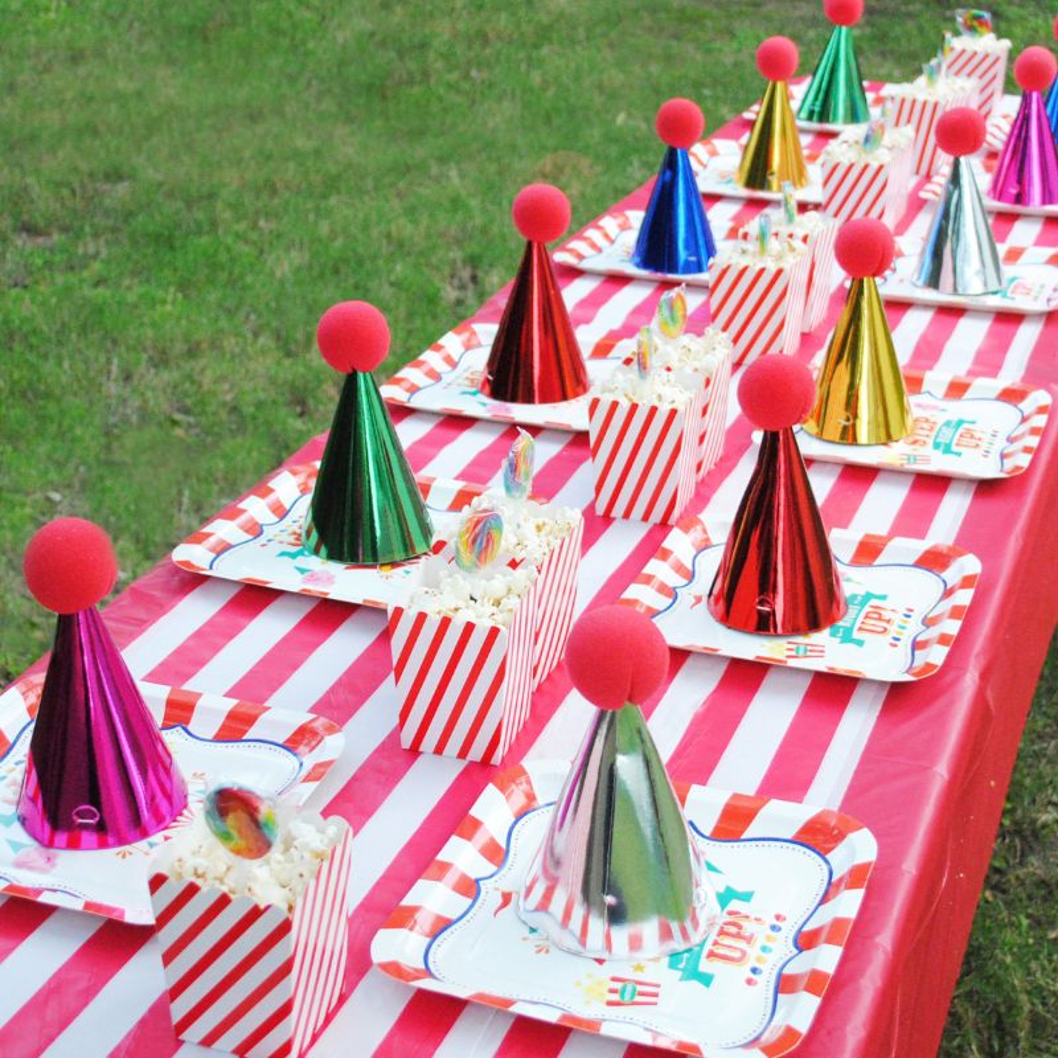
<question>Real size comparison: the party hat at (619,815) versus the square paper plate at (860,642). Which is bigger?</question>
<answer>Probably the square paper plate.</answer>
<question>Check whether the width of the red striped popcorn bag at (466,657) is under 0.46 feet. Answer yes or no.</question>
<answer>yes</answer>
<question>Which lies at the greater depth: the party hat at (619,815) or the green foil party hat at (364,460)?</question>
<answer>My answer is the green foil party hat.</answer>
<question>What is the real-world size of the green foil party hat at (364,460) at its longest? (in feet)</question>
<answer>around 0.6 feet</answer>
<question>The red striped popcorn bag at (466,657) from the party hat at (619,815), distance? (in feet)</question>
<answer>About 0.6 feet, straight-line.</answer>
